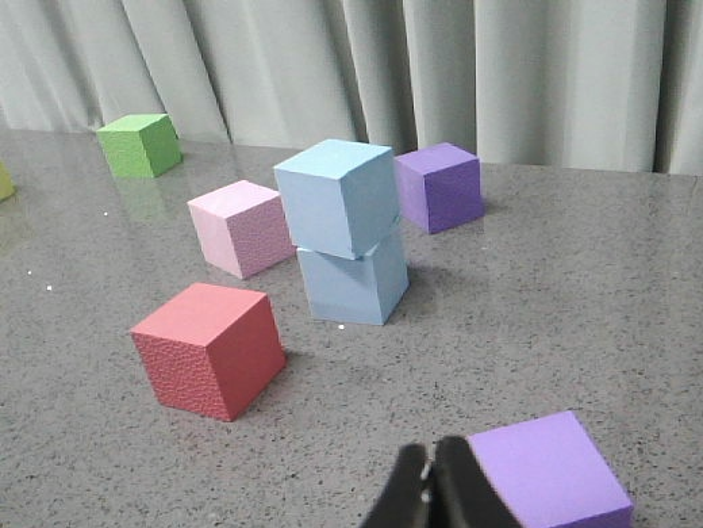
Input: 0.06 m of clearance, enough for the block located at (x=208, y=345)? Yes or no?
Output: no
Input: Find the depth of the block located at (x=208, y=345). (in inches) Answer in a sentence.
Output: From the lens, the block located at (x=208, y=345) is about 15.6 in away.
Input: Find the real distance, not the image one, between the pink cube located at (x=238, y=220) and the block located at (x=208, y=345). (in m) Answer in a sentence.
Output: The segment joining the pink cube located at (x=238, y=220) and the block located at (x=208, y=345) has a length of 0.192 m.
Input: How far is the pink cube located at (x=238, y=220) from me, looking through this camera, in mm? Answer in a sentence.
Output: The distance from the camera to the pink cube located at (x=238, y=220) is 559 mm.
